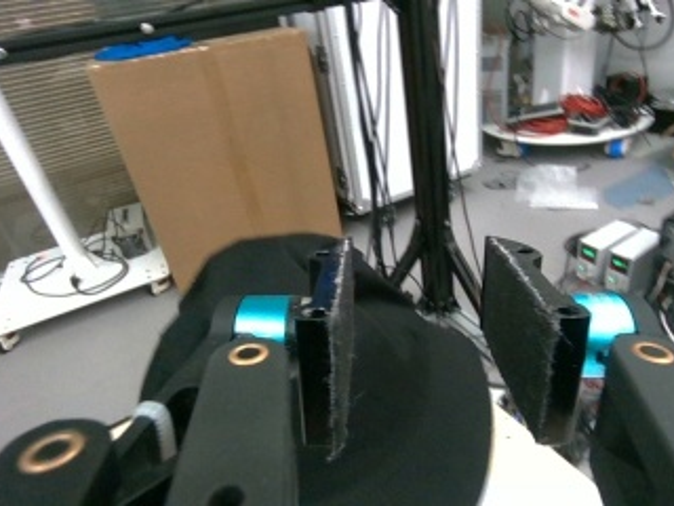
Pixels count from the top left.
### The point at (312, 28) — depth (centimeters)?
About 178.8 cm

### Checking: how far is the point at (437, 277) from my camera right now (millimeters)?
About 1412 mm

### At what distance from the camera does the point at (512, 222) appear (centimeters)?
About 203.1 cm

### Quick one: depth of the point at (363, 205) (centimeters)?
About 197.3 cm

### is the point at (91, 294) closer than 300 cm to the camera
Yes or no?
Yes

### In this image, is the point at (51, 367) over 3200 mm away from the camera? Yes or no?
No

